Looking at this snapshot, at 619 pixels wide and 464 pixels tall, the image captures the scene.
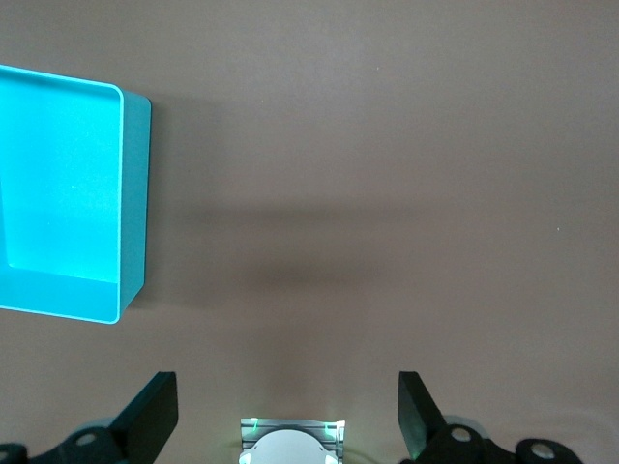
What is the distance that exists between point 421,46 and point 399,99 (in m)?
0.07

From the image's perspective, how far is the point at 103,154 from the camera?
21.64 inches

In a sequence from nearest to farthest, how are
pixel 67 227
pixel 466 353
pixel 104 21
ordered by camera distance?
1. pixel 104 21
2. pixel 67 227
3. pixel 466 353

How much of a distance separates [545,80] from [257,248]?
0.48 metres

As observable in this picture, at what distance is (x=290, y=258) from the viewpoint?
23.72 inches

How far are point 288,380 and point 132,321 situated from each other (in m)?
0.29

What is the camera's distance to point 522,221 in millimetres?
580

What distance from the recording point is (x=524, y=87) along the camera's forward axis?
0.52m

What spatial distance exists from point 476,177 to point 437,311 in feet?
0.76

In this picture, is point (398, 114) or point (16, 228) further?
point (16, 228)

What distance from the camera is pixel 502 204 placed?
572mm

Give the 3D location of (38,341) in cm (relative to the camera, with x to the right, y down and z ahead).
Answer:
(-48.4, 18.6, 65.6)

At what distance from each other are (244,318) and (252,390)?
15.0cm

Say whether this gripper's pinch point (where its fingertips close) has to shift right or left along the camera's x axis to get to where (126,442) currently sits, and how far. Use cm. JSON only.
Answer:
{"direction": "left", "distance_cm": 4.6}

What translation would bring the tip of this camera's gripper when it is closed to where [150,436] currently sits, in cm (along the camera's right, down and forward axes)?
(-4.5, 0.6, -3.8)

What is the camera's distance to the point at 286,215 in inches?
22.83

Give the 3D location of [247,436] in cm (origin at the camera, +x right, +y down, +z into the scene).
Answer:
(-12.7, 38.8, 72.2)

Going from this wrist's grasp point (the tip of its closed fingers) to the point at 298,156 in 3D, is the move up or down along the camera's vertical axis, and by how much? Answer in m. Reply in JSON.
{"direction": "up", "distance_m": 0.180}

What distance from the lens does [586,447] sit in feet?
2.37

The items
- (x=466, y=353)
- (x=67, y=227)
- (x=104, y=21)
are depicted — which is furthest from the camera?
(x=466, y=353)

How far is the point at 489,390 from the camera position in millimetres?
683

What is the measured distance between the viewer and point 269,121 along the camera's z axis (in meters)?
0.54

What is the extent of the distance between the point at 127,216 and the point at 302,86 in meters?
0.30

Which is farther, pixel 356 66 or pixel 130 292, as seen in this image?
pixel 130 292

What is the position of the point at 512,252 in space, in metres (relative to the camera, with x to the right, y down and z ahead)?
(0.319, 0.027, 0.596)

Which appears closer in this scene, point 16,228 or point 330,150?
point 330,150

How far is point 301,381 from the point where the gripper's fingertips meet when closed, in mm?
553
